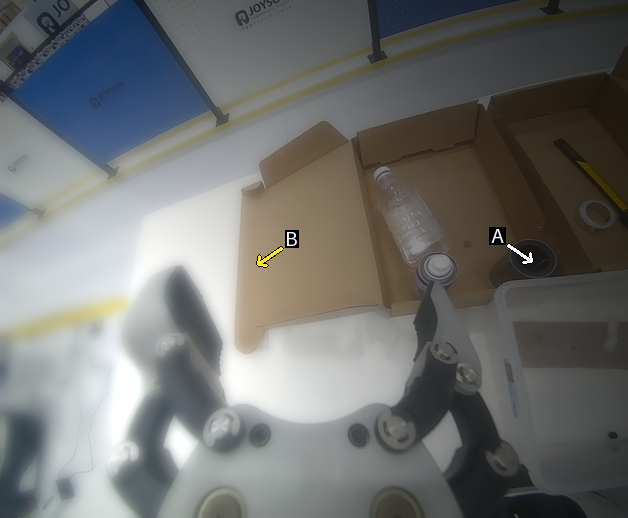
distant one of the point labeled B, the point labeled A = point labeled B
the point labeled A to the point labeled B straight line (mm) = 407
